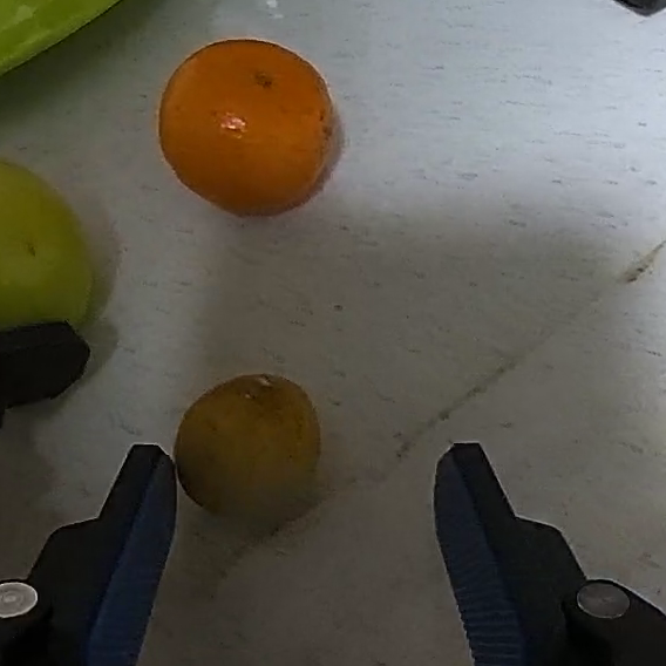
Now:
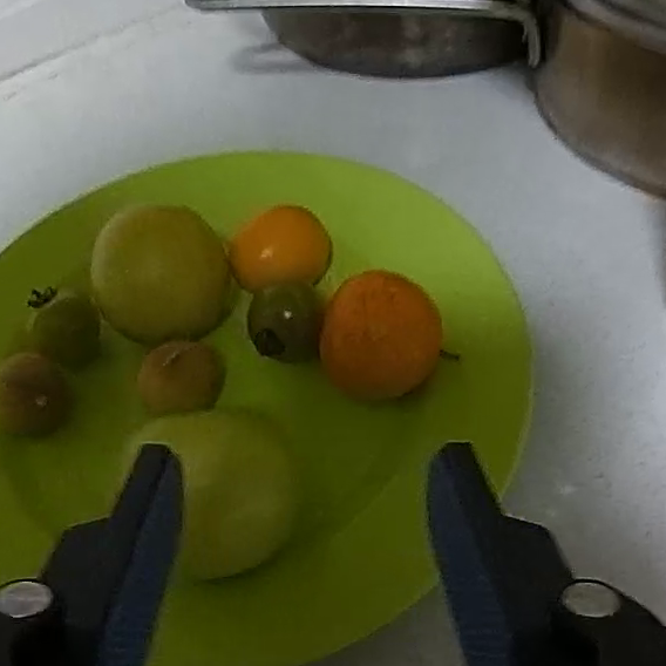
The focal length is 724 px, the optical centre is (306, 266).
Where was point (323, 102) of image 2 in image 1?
out of view
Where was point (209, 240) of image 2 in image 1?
out of view
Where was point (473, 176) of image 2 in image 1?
out of view
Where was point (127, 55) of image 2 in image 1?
out of view
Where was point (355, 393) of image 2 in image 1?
out of view
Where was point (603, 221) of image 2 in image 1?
out of view
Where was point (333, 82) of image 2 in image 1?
out of view
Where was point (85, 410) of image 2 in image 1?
out of view
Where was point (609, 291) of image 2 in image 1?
out of view
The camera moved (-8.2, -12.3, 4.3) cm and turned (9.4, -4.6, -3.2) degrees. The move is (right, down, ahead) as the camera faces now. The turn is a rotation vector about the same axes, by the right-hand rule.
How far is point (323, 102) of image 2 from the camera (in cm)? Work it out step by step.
Match in image 1: out of view, so can't triangulate
Estimated depth ~ 37.6 cm
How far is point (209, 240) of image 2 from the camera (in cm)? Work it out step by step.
Match in image 1: out of view, so can't triangulate
Estimated depth ~ 24.5 cm
